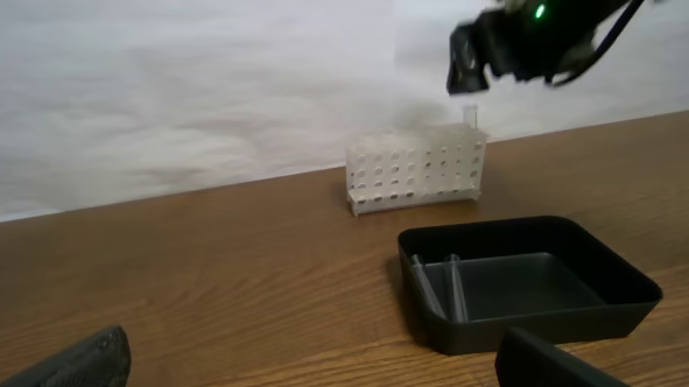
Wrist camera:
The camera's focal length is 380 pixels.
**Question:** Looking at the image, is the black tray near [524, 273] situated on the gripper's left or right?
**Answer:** Right.

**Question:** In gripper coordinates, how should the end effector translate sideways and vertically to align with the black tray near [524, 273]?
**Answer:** 21.1 cm to the right / 15.4 cm down.

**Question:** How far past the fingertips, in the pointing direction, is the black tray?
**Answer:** 25.2 cm.

